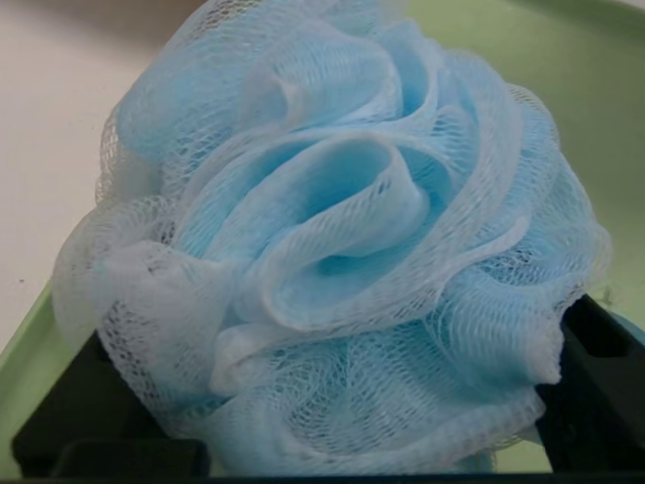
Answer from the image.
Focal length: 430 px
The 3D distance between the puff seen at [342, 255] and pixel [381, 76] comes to 1.3 inches.
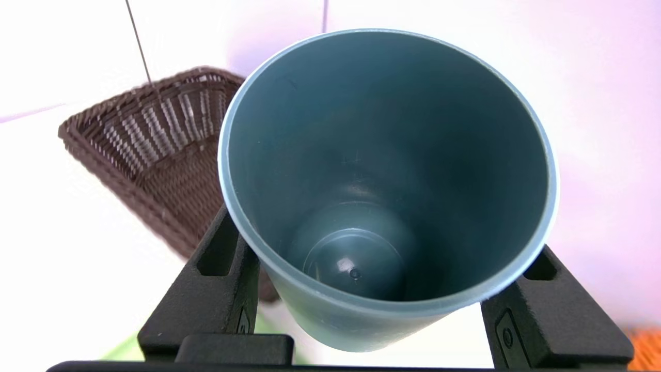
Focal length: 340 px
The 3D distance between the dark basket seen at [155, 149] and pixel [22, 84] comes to 10.3 inches.
